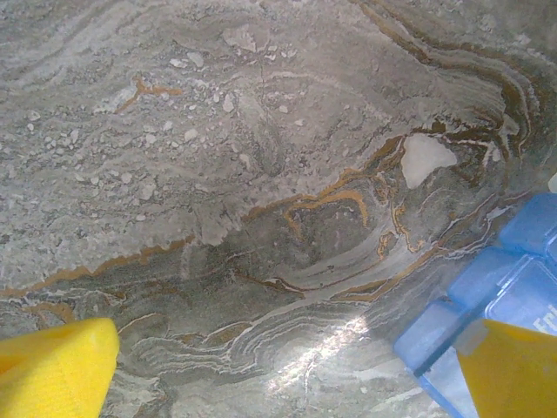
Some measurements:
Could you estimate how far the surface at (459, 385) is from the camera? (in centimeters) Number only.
11.1
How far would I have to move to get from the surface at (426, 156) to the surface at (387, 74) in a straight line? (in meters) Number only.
0.032
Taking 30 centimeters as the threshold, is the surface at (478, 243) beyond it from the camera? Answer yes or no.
no
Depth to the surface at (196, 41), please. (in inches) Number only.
4.3
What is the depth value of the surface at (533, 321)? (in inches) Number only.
4.2
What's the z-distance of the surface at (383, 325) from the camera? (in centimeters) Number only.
12.8
